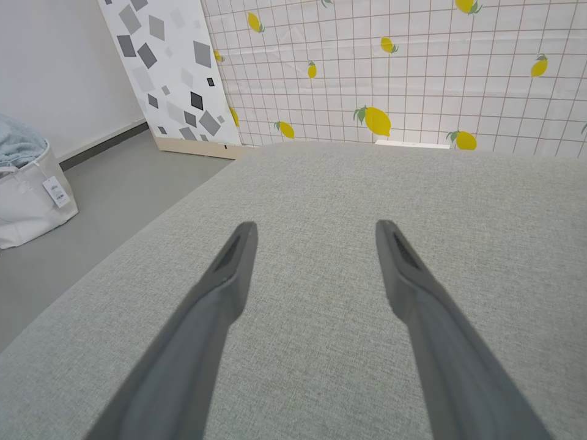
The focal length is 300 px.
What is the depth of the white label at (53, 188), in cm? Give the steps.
Actual size: about 10.8 cm
Edge pixels: (47, 179), (65, 204)
Size in the image = sqrt((65 - 47)^2 + (204 - 179)^2) = 31 px
Depth = focal length * actual size / size in the image = 300 * 10.8 / 31 = 104.5 cm
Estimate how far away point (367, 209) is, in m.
0.308
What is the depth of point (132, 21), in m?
1.138
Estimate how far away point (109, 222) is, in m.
1.088
